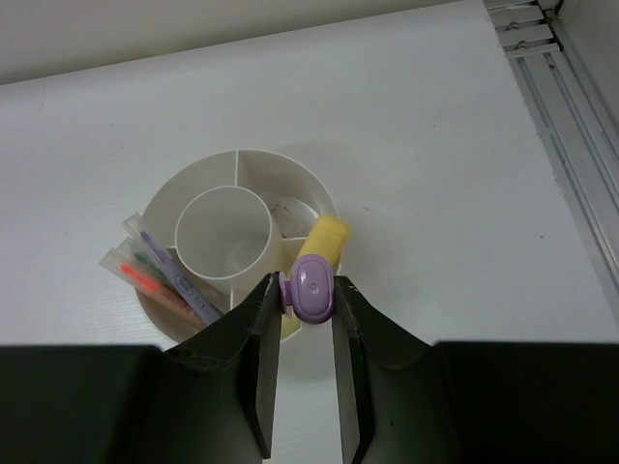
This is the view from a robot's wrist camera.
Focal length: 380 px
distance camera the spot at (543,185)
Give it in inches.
The estimated depth of the spot at (543,185) from the camera is 13.7 in.

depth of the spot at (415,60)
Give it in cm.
Looking through the camera, the spot at (415,60) is about 41.5 cm away.

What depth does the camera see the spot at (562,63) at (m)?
The spot at (562,63) is at a depth of 0.416 m.

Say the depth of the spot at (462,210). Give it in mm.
The spot at (462,210) has a depth from the camera of 348 mm.

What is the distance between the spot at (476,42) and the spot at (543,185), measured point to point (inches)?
From the spot at (476,42) to the spot at (543,185) it is 7.1 in.

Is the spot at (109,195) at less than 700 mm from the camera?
yes

